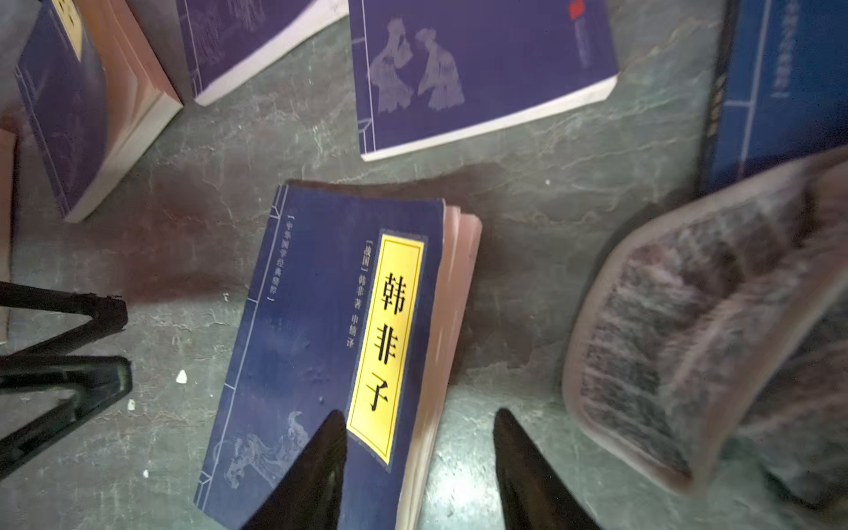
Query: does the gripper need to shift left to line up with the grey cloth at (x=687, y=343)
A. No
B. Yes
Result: A. No
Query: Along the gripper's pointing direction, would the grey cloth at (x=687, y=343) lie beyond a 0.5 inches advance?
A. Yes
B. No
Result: A. Yes
